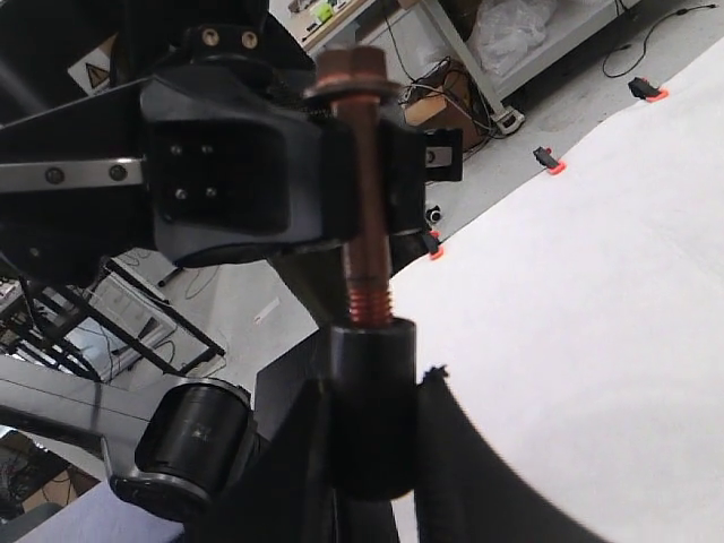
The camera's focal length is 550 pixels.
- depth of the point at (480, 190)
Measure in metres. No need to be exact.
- Roughly 2.46m
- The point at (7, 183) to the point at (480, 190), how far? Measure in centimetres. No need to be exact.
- Roughly 241cm
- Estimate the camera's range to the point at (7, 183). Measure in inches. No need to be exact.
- Roughly 5in
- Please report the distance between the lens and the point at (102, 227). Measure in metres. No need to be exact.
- Roughly 0.15m
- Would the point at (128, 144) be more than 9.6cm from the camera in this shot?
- Yes
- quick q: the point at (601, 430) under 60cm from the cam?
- Yes
